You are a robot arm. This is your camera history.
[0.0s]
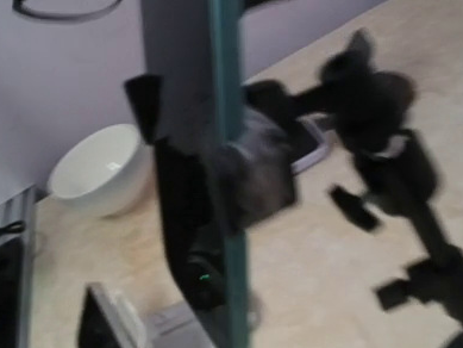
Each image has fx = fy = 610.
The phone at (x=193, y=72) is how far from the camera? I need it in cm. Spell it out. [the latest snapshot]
Seventeen centimetres
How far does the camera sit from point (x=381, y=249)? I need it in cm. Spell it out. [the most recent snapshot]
Forty-seven centimetres
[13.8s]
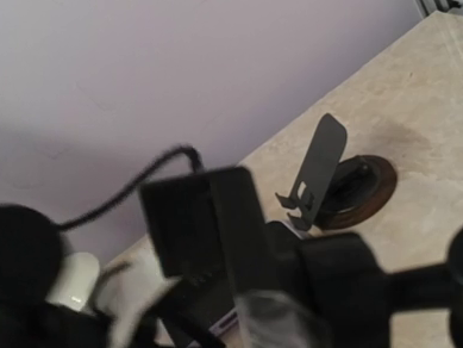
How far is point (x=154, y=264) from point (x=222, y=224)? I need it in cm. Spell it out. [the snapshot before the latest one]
Forty-three centimetres
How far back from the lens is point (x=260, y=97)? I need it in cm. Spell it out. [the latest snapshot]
Seventy-seven centimetres
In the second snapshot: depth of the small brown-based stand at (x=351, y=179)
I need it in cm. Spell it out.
Fifty-six centimetres
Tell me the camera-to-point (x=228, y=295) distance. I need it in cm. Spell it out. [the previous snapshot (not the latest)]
Nineteen centimetres
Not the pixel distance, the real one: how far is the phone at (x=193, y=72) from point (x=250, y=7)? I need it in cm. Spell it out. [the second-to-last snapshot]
Twenty-three centimetres
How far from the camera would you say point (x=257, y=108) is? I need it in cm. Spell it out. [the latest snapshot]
Seventy-seven centimetres
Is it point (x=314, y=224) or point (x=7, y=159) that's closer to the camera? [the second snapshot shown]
Point (x=314, y=224)
